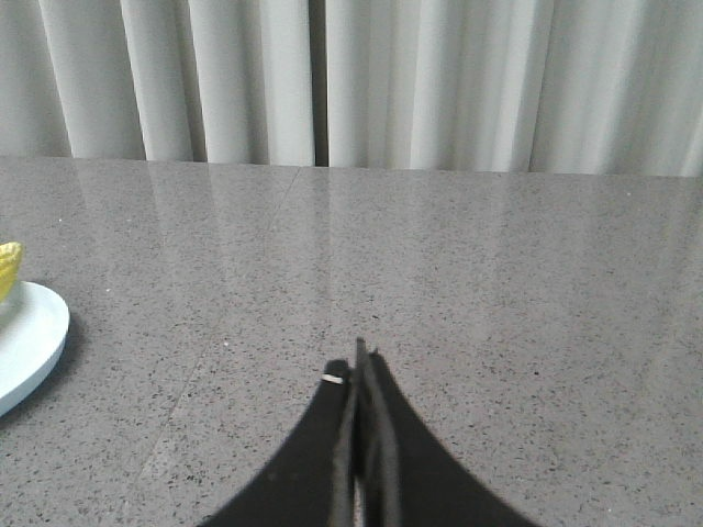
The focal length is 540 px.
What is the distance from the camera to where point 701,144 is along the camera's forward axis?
0.695 m

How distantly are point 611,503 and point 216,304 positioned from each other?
12.14 inches

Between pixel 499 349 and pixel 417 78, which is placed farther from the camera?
pixel 417 78

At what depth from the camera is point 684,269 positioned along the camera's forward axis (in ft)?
1.645

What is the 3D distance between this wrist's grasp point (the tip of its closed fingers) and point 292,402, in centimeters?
24.4

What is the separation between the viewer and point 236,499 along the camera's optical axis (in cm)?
6.8

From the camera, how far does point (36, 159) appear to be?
77.5 cm

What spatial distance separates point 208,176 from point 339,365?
0.651 meters

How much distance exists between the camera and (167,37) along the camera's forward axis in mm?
712

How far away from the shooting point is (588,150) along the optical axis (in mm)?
722

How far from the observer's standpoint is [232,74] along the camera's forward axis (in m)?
0.726

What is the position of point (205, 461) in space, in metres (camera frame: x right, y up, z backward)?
(-0.080, -0.119, -0.308)

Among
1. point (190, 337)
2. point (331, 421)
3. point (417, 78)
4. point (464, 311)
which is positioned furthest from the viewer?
point (417, 78)

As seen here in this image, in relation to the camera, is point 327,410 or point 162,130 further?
point 162,130

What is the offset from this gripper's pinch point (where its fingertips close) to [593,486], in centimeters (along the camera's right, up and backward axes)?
(12.9, -9.5, -17.7)

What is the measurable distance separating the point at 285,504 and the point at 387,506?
1.2cm

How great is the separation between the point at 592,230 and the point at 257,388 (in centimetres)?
40.1

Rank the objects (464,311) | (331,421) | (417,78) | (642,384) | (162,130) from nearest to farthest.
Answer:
(331,421)
(642,384)
(464,311)
(417,78)
(162,130)

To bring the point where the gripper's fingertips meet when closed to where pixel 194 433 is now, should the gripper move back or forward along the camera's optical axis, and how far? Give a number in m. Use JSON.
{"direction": "forward", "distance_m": 0.210}

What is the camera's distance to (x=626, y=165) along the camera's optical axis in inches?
29.03

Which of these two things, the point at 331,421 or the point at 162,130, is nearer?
the point at 331,421

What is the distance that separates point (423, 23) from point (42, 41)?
508 mm

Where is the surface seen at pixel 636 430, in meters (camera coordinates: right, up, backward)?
(0.174, -0.108, -0.328)

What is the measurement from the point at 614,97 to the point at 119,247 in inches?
23.82

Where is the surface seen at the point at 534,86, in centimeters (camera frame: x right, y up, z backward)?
(23.5, 20.8, -68.7)

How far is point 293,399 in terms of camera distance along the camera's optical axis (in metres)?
0.352

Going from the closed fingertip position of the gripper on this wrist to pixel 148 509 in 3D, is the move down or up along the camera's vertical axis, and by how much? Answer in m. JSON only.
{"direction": "down", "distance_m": 0.102}
